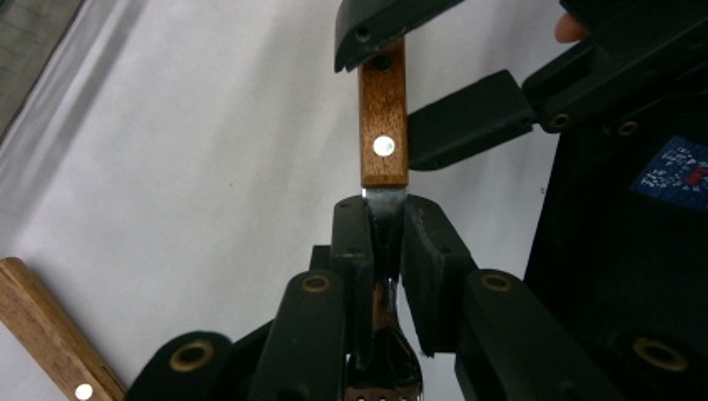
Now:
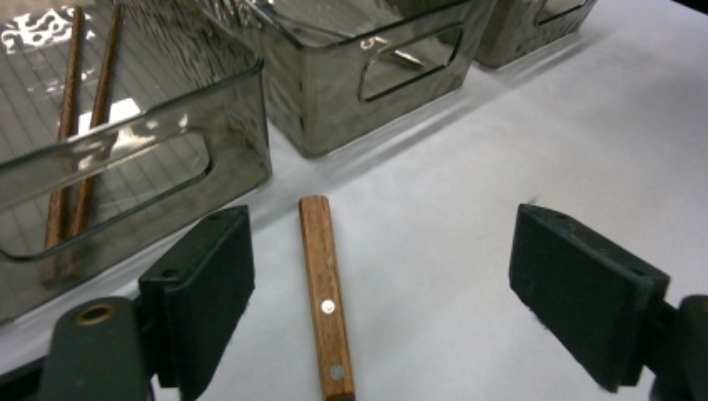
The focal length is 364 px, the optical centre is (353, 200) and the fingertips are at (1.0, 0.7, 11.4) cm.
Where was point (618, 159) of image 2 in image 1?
out of view
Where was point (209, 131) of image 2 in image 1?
out of view
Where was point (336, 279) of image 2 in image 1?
[79, 354]
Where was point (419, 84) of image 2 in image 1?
out of view
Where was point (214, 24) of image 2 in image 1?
out of view
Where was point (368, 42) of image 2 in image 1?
out of view
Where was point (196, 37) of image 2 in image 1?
out of view
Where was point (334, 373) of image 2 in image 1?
out of view
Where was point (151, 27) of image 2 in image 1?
out of view
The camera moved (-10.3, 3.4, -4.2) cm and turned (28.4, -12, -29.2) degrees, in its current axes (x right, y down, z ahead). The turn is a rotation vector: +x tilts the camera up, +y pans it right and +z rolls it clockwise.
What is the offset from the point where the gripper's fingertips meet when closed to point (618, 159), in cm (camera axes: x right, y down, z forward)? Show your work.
Match in image 1: out of view, so can't triangulate
Estimated depth ≈ 25.4 cm
Right of the camera ≈ 18.7 cm
Down from the camera ≈ -2.9 cm
From the fingertips = (right, down, depth) − fingertips = (18.7, -2.9, 25.4) − (1.0, 0.7, 11.4) = (17.7, -3.6, 14.0) cm
Between the fingers? no
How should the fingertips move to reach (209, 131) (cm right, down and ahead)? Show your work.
Match in image 1: out of view, so can't triangulate
Estimated depth ≈ 15.6 cm
Right of the camera = (x − centre x) × depth / focal length = (209 − 353) × 15.6 / 364 = -6.2 cm
Down from the camera = (y − centre y) × depth / focal length = (131 − 200) × 15.6 / 364 = -3.0 cm
From the fingertips = (right, down, depth) − fingertips = (-6.2, -3.0, 15.6) − (1.0, 0.7, 11.4) = (-7.2, -3.7, 4.2) cm
Between the fingers? no
